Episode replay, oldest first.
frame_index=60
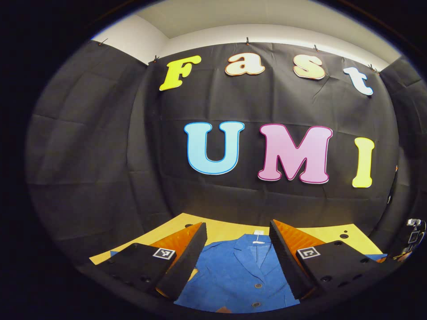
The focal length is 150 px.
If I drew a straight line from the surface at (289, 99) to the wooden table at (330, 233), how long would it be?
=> ~76.5 cm.
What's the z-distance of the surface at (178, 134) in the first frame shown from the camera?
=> ~78.2 cm.
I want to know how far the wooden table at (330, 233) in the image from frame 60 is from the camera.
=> ~42.7 cm.
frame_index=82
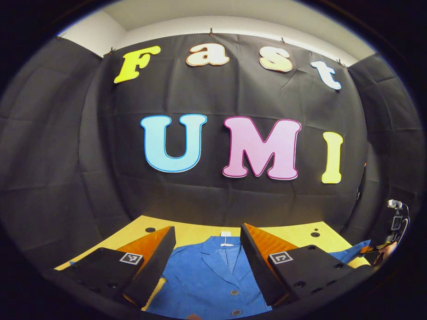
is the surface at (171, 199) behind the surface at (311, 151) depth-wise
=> Yes.
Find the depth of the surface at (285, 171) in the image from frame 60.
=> ~55.2 cm.
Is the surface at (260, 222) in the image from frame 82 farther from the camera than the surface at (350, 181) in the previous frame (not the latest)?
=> Yes.
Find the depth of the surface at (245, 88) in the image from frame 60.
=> ~58.5 cm.
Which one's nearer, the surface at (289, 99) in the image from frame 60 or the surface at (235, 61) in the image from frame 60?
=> The surface at (289, 99) in the image from frame 60.
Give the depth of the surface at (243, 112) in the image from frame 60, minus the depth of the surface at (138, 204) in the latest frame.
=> -11.6 cm.
